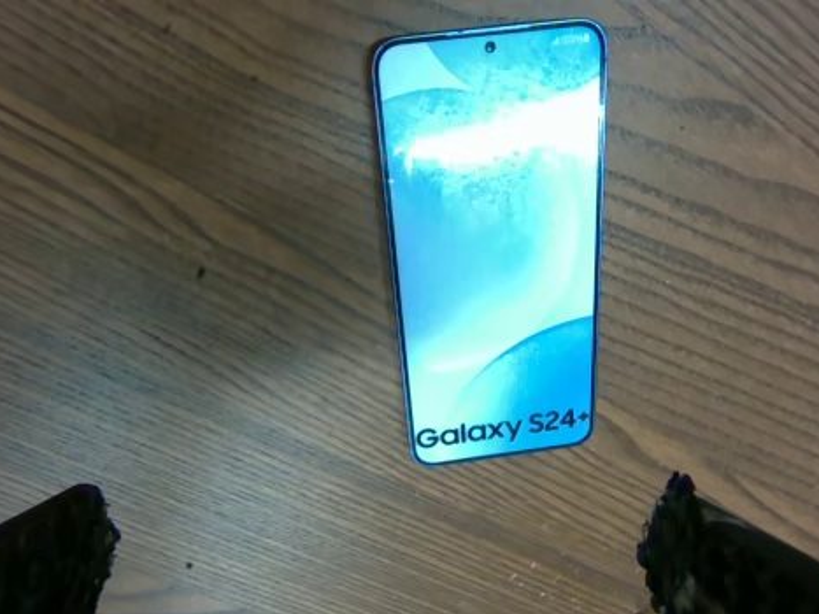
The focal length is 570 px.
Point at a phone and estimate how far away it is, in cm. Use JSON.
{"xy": [490, 93], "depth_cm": 18.0}
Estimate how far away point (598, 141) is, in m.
0.189
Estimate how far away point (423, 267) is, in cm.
20.0
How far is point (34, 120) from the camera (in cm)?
17.9
